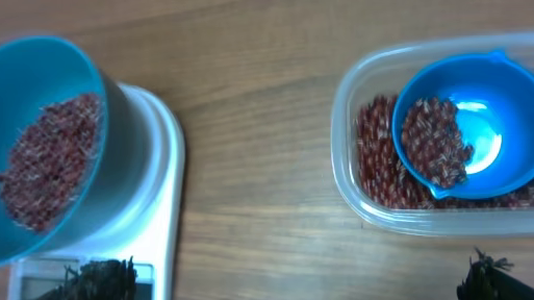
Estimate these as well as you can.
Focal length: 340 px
Measured along the approach axis, the fingertips are short of the small blue plastic scoop at pixel [518, 136] by 12 cm.
The small blue plastic scoop at pixel [518, 136] is positioned to the gripper's right.
Laterally, the scale at pixel [140, 233] lies away from the gripper tips by 14 cm to the left.
